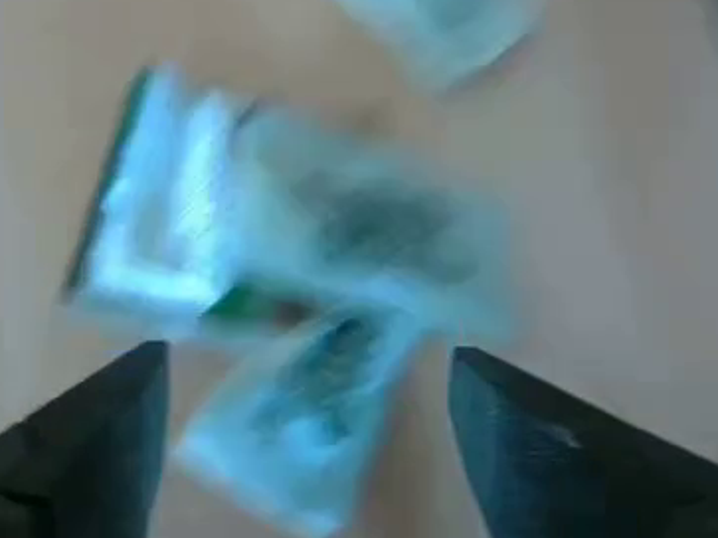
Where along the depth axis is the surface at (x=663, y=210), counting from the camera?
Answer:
Somewhere near 6.4 inches.
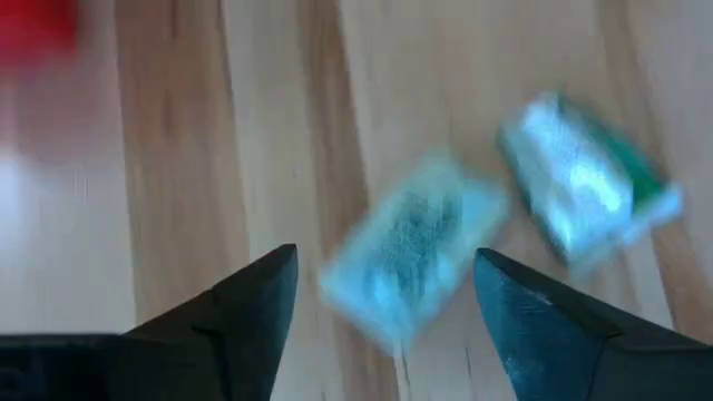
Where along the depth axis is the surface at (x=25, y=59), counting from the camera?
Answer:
Somewhere near 5.5 inches.
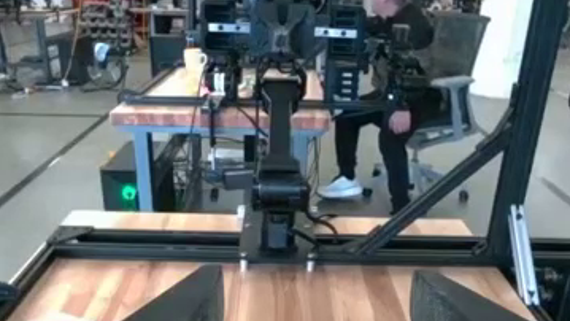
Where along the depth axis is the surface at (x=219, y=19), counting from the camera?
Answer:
Somewhere near 23.4 inches.
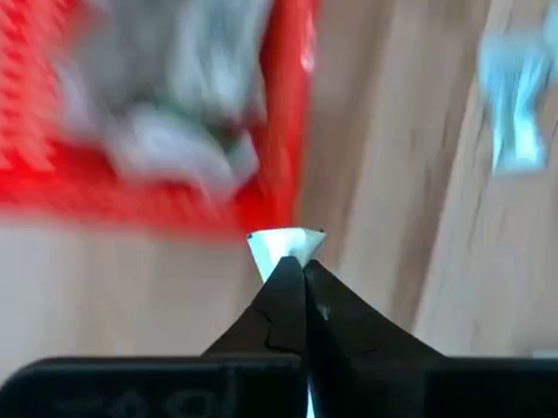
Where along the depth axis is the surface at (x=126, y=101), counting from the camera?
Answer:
Somewhere near 6.0 inches.
